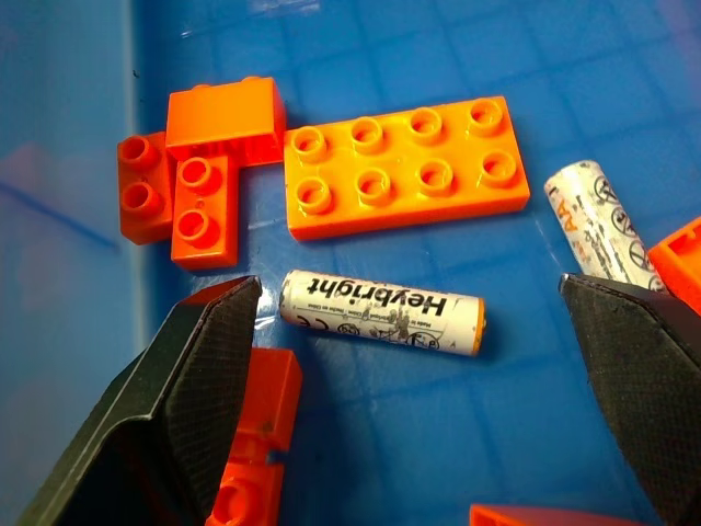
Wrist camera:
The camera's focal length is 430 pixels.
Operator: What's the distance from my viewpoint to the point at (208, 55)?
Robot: 14.4cm
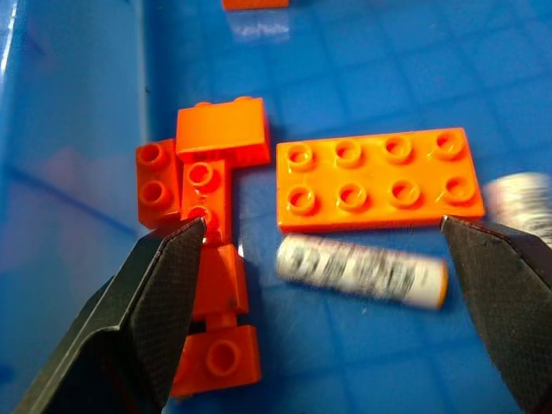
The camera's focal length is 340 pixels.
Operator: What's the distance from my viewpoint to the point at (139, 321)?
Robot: 6.2cm
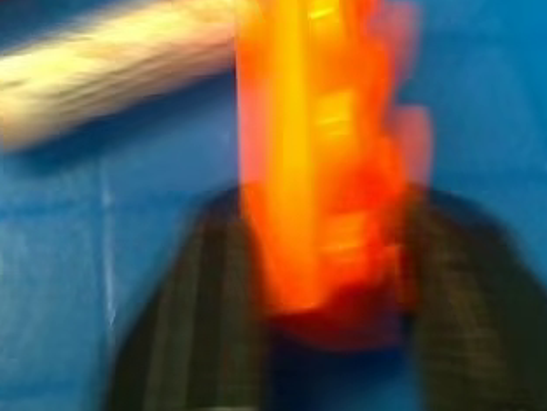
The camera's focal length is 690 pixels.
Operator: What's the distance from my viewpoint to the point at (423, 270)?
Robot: 8.3cm
